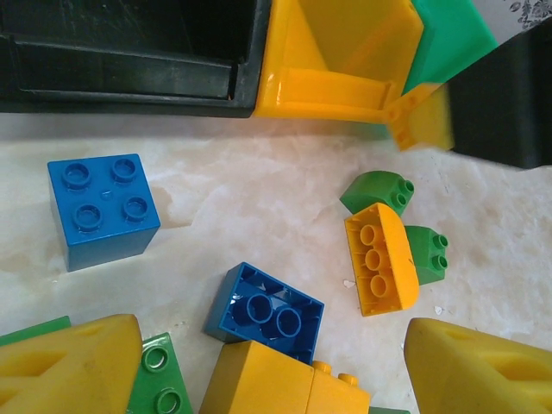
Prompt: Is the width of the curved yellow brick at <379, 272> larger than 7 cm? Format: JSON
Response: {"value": false}

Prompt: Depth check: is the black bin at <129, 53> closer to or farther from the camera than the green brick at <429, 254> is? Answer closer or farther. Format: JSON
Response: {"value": "closer"}

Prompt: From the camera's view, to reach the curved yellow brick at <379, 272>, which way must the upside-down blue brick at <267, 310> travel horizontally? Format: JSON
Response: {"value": "right"}

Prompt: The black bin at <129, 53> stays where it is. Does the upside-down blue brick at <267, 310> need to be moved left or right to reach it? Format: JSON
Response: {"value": "left"}

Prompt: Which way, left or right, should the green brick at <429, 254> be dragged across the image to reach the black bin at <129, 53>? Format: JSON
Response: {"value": "left"}

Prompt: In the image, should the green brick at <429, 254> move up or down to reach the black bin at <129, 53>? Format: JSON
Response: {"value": "up"}

